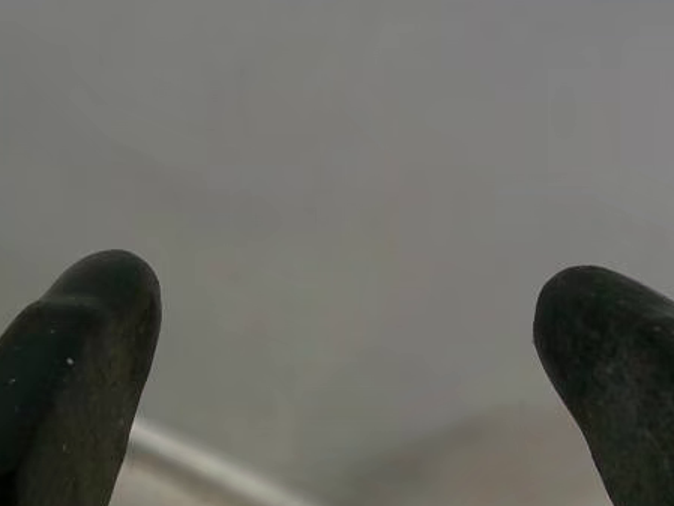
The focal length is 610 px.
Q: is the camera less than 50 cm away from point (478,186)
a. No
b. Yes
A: b
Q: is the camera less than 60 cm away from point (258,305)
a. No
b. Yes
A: b
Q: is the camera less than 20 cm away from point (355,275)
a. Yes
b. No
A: b
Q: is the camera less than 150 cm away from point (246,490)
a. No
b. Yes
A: b
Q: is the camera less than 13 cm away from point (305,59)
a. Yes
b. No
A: b
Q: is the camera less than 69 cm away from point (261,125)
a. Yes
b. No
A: a
